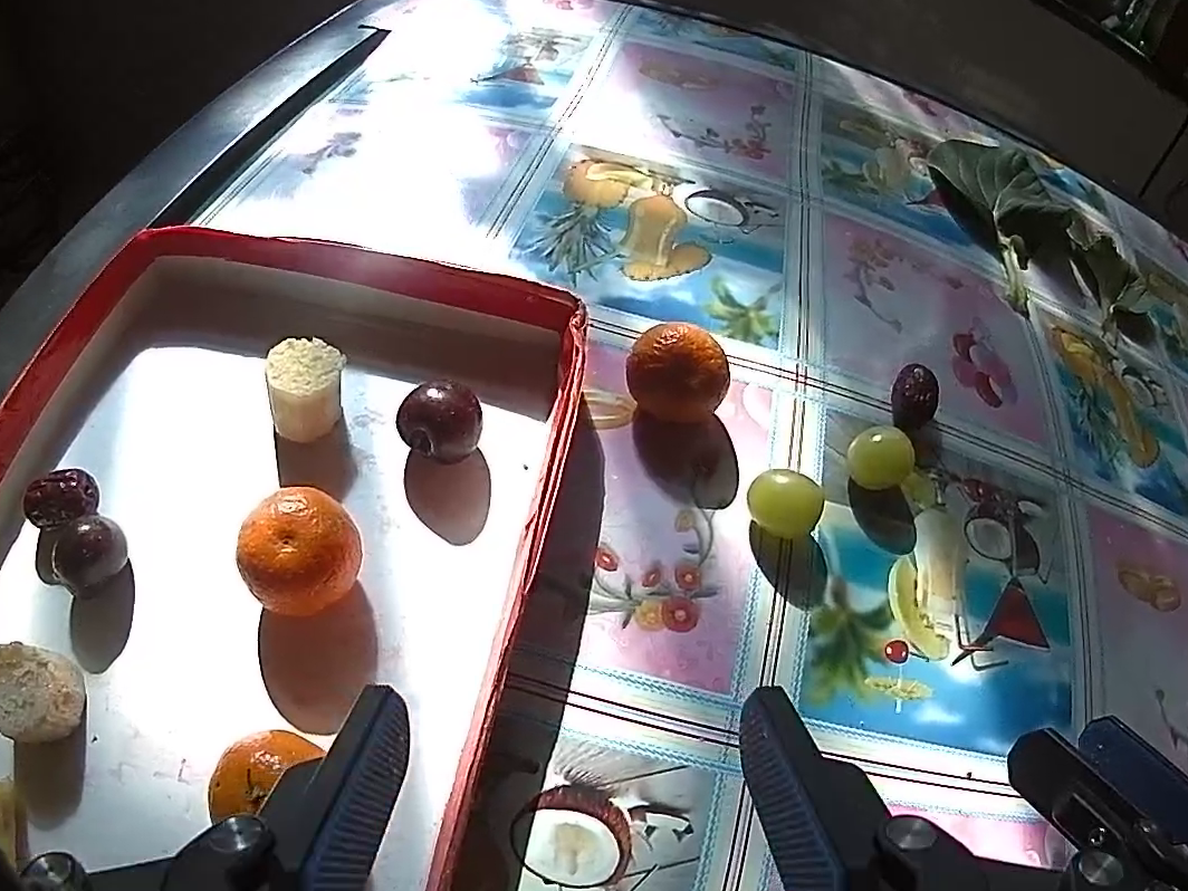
is the dark plum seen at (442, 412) more than 10 millimetres across
A. No B. Yes
=> B
Is the orange seen at (299, 547) down or up from the dark plum as it appears in the image?
A. up B. down
=> B
Is the green grape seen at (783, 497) to the left or right of the orange seen at (299, 547) in the image?
A. left B. right
=> B
